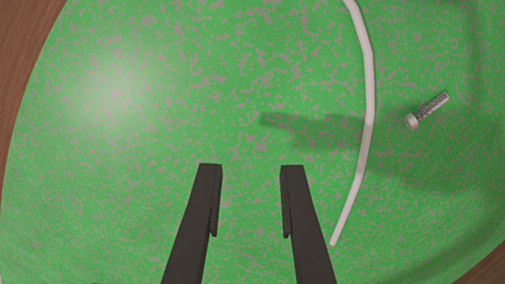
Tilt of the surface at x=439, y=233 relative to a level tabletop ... 0 deg
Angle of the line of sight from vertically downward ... 26 deg
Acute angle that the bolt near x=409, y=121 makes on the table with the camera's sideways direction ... 36 deg
